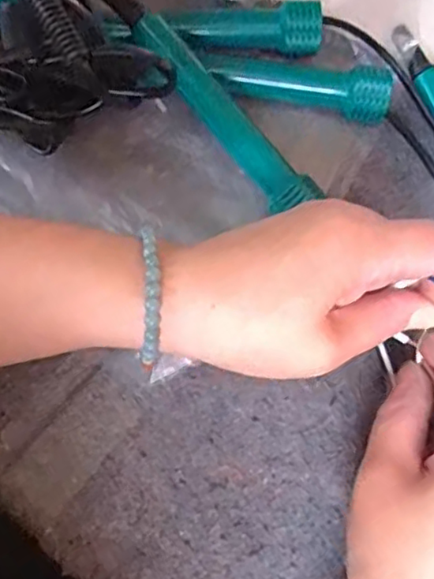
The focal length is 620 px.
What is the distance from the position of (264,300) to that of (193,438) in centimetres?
8.7

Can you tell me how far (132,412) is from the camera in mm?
276

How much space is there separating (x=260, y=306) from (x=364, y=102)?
0.139 m

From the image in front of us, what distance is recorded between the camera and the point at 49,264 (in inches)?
9.38

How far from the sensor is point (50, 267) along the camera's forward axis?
237 mm

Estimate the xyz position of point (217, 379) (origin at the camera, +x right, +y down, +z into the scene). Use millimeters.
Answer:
(0, 42, 282)

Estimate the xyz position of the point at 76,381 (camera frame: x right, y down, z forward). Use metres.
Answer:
(-0.065, 0.042, 0.283)

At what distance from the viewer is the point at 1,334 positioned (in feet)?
0.778

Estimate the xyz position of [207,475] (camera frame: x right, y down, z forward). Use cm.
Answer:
(-0.4, 8.2, 26.8)

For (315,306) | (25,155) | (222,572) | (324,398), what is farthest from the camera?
(25,155)

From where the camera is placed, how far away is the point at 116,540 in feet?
0.841

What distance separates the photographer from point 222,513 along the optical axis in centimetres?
26.1

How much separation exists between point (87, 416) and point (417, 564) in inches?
5.94

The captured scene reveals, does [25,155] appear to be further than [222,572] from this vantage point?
Yes

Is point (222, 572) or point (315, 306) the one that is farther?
point (222, 572)

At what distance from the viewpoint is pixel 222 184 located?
12.41 inches

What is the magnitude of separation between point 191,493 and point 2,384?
0.100 metres

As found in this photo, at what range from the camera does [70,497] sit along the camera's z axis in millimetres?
263

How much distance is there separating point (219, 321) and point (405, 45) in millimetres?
190

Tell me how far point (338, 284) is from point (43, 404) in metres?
0.146

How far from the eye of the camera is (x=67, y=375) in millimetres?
284

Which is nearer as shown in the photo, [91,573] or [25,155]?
[91,573]

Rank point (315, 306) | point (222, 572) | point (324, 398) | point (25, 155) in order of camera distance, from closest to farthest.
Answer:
point (315, 306) → point (222, 572) → point (324, 398) → point (25, 155)
